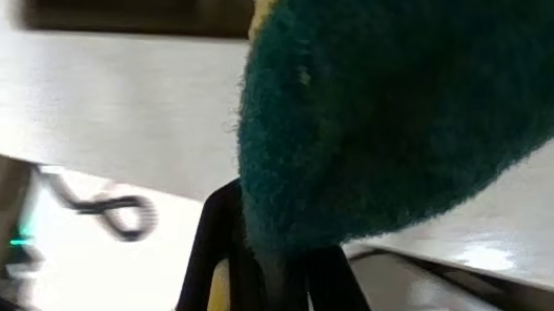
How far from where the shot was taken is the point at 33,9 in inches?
20.32

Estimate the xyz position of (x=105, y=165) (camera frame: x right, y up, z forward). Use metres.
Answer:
(-0.119, -0.007, 0.466)

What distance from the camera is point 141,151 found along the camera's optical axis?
1.467 ft

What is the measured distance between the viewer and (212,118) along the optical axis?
1.367 feet

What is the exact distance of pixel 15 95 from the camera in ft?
1.702

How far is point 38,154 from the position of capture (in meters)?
0.508

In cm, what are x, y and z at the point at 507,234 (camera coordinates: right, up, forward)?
(10.6, -3.8, 32.5)

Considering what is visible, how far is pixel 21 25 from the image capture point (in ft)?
1.680

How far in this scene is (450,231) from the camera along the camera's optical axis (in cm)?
34.0

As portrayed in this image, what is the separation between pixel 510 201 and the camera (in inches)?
12.78

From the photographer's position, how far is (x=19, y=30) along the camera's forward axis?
1.684 ft
